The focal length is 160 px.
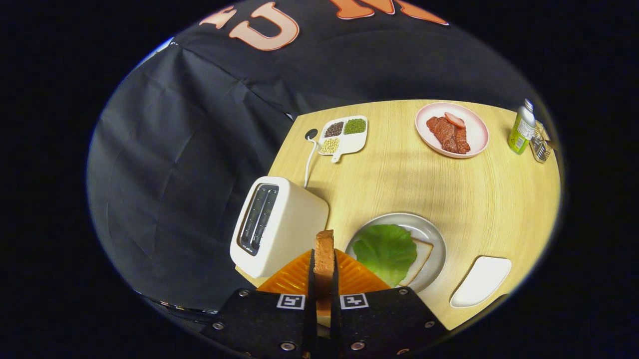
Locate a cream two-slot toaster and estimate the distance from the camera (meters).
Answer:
(279, 224), 0.245 meters

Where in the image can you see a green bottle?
(521, 130)

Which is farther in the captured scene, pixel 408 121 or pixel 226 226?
pixel 226 226

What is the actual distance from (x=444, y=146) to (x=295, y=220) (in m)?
0.367

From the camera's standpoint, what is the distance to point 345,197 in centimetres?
39.1

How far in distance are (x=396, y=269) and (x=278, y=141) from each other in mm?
972

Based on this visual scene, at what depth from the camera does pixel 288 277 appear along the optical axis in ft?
0.302

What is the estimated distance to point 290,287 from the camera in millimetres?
81

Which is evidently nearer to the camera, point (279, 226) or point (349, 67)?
point (279, 226)

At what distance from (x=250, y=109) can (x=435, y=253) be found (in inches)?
41.26

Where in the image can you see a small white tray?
(480, 281)

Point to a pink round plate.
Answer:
(475, 126)

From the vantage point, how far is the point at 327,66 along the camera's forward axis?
477mm

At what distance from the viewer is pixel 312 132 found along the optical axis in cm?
58.5

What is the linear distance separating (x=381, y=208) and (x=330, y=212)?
12.3 cm

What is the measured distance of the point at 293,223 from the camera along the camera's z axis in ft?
0.896

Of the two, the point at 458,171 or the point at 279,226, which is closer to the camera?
the point at 279,226

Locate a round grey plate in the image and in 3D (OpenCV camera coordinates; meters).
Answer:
(430,234), at (0.196, 0.102, 0.243)

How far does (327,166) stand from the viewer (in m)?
0.464

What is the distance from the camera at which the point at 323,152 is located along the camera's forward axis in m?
0.477

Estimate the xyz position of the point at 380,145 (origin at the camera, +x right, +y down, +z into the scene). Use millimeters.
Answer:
(151, -125, 408)

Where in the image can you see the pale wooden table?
(475,194)

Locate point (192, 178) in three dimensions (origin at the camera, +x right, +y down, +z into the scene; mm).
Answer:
(-683, -44, 652)
